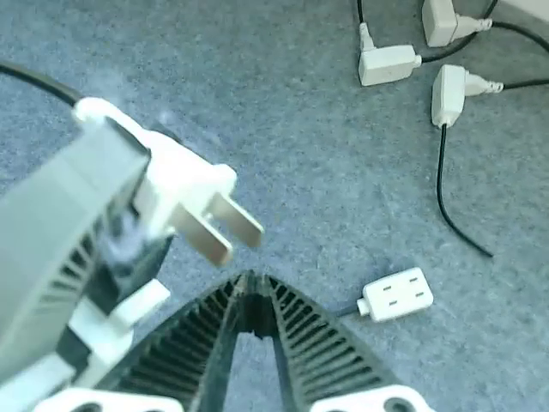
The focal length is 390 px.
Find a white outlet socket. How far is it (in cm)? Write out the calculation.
Location: (395, 294)
Opposite edges: (358, 309), (427, 284)
Apparent span = √((427 - 358)² + (309 - 284)²) = 73 px
True span ≈ 5.8 cm
Distance from the camera = focal length × true span / apparent span = 390 × 5.8 / 73 = 31.0 cm
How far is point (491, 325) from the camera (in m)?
0.315
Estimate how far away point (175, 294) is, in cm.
33.8
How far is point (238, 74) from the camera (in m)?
0.396
